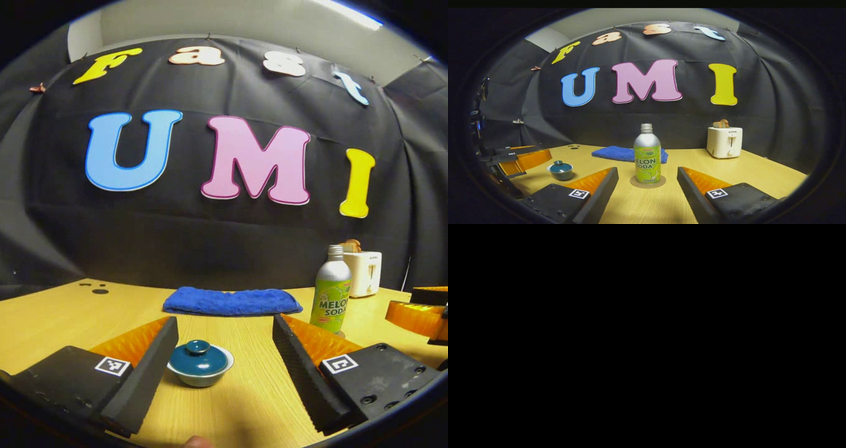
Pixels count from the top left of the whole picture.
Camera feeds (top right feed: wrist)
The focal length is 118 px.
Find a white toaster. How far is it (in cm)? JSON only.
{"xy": [724, 141], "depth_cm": 40.3}
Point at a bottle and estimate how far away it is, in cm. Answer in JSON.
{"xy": [647, 157], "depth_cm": 26.7}
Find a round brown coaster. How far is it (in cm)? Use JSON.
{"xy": [648, 186], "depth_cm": 26.5}
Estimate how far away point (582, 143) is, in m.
0.701
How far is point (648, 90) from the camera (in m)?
0.580
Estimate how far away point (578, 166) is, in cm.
36.9
